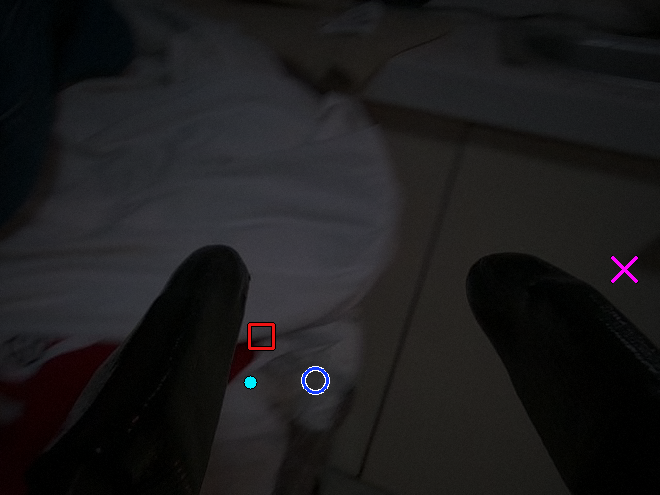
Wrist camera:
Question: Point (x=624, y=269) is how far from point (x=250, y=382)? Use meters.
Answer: 0.344 meters.

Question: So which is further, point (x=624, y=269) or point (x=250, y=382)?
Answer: Point (x=624, y=269).

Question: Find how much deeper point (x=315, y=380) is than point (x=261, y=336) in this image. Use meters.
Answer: 0.054 meters.

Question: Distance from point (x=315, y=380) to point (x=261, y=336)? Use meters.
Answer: 0.072 meters.

